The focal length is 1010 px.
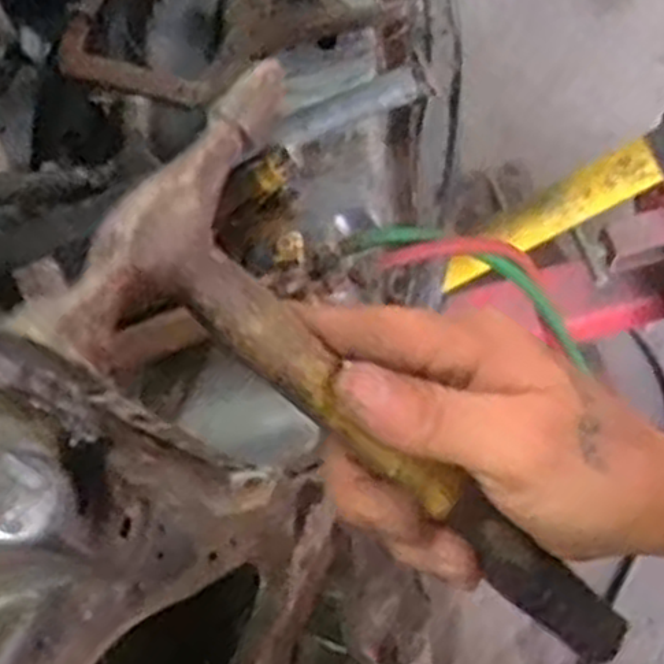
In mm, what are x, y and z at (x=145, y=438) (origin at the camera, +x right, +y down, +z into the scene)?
(-81, 47, 459)

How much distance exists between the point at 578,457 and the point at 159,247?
14.0 centimetres

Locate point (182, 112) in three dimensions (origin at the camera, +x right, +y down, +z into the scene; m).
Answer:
(-0.116, -0.173, 0.806)

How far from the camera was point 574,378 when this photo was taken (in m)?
0.316

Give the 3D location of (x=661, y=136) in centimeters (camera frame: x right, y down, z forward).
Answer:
(37.1, -22.1, 110.0)

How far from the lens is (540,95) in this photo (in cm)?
174.2

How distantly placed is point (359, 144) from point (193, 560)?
1.165 feet

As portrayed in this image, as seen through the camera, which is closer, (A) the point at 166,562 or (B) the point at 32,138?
(A) the point at 166,562

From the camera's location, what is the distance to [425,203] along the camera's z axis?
2.784 ft

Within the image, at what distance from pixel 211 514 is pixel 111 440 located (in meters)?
0.117

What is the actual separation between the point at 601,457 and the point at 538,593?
0.072 meters

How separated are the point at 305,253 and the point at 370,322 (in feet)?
1.256

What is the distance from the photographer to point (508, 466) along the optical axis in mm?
307

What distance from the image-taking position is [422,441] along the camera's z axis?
314 mm

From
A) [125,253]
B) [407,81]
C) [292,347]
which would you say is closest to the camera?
[125,253]

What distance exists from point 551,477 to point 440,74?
0.697 metres

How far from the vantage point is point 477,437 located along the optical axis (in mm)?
309

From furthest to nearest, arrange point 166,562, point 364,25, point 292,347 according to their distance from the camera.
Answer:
point 364,25 → point 166,562 → point 292,347

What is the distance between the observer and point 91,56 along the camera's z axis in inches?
33.13

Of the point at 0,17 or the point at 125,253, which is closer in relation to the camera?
the point at 125,253

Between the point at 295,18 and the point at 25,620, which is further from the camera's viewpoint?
the point at 295,18

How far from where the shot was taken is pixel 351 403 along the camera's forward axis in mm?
314

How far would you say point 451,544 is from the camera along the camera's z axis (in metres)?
0.332
